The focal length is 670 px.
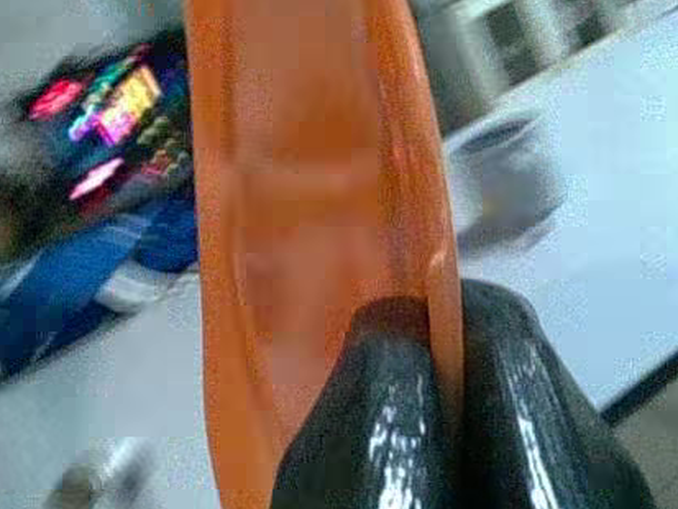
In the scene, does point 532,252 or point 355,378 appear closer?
point 355,378

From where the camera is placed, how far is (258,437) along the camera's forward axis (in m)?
0.180

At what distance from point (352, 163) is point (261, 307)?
2.61 inches

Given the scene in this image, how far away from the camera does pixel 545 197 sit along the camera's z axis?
559mm

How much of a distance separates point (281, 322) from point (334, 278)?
0.110ft

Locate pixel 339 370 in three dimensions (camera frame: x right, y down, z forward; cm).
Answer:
(0.0, 1.3, 7.3)

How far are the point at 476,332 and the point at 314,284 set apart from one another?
9.2cm

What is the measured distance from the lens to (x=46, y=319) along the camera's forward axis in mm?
974

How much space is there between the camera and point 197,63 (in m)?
0.188

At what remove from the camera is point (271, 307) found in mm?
183

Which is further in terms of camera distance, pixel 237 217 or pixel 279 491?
pixel 237 217

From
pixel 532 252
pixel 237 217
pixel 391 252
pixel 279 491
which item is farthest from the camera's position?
pixel 532 252

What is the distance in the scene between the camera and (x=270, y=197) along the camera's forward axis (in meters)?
0.176

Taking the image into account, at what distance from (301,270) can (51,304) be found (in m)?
0.897

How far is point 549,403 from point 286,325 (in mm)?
117

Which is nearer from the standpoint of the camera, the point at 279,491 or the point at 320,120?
the point at 279,491

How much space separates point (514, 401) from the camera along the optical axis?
0.064m

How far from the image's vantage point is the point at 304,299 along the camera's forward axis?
16.6 cm

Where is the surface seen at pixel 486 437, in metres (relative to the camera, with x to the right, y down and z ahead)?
(0.014, 0.018, 0.064)

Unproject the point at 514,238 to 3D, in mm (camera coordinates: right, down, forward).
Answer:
(141, -12, 530)

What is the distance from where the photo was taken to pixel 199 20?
181 millimetres

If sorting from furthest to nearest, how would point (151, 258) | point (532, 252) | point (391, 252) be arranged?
point (151, 258) > point (532, 252) > point (391, 252)
